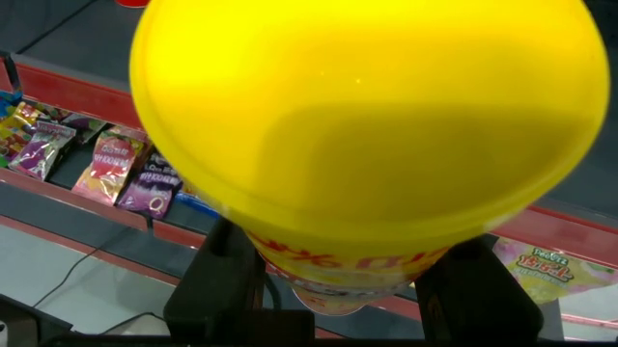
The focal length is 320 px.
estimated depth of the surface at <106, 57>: 0.36 m
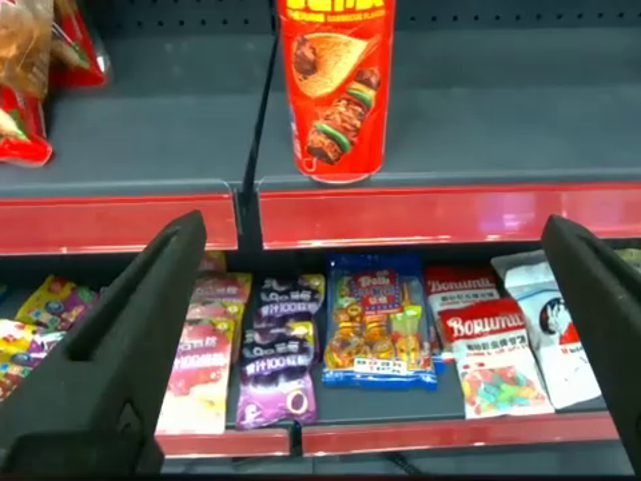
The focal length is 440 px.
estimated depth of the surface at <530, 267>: 0.68 m
